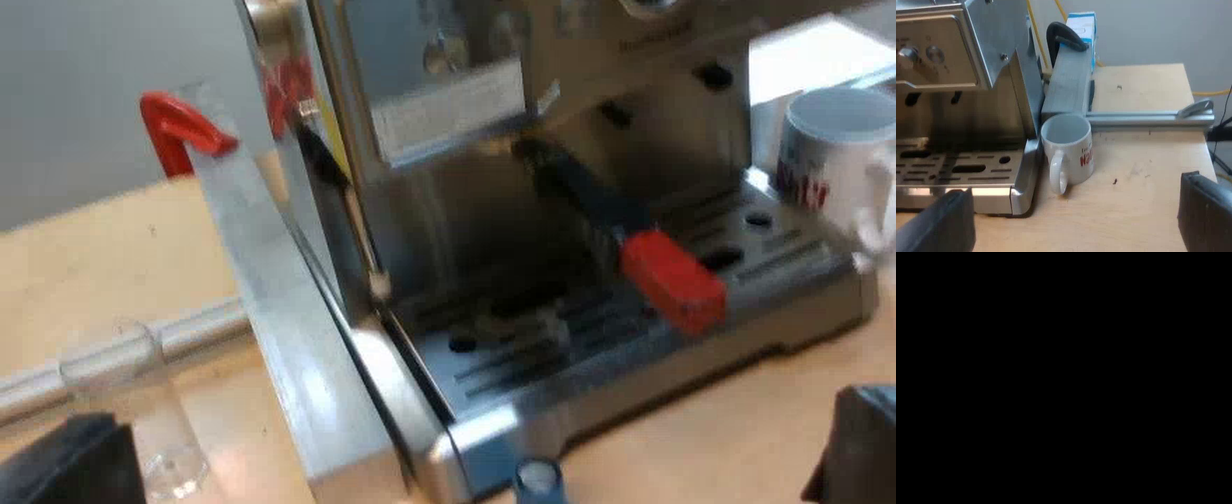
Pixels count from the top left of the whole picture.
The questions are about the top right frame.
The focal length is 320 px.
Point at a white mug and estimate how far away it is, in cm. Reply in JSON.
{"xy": [1067, 149], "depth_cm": 48.9}
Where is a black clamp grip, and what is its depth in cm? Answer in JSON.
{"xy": [1064, 37], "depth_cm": 79.2}
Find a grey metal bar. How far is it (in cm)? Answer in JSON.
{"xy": [1069, 84], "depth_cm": 65.8}
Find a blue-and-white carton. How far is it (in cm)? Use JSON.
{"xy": [1080, 26], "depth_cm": 88.5}
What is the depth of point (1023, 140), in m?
0.559
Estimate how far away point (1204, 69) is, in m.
1.302
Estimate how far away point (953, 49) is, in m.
0.346
